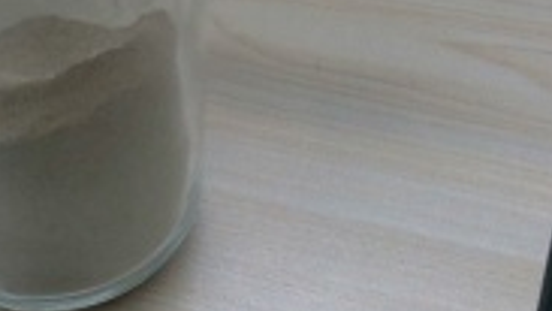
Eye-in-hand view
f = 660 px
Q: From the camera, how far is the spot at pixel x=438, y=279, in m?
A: 0.163 m, roughly.
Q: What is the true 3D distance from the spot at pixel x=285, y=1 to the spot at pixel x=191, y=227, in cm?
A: Approximately 10.3 cm.
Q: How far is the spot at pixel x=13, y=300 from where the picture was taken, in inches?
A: 5.3 in.
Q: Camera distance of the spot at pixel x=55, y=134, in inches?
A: Its depth is about 4.0 in.
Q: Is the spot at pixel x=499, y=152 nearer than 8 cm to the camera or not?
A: no
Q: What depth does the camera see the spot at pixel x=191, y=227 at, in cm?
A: 15.5 cm.
